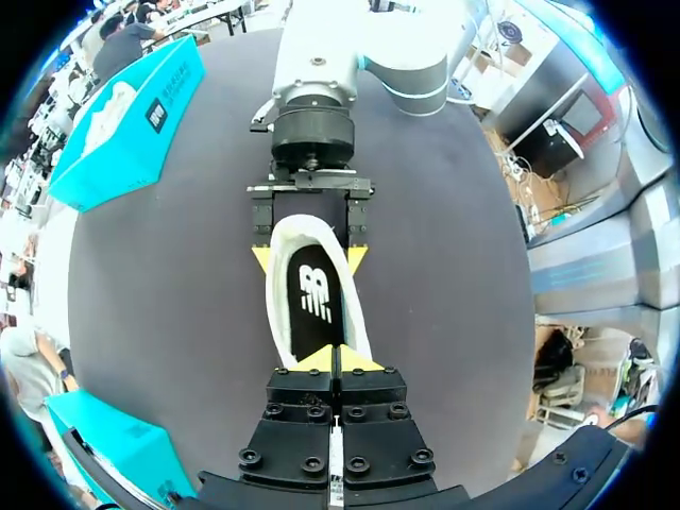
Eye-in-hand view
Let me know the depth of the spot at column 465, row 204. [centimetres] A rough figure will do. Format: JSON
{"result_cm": 31}
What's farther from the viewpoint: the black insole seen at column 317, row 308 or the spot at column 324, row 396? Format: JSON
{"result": "black insole seen at column 317, row 308"}
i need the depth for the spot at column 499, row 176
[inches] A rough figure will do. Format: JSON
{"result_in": 13}
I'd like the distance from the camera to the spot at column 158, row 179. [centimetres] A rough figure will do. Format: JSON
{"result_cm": 28}
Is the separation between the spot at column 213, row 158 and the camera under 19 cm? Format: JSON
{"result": false}
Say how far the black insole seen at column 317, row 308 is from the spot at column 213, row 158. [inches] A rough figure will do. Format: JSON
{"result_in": 11}
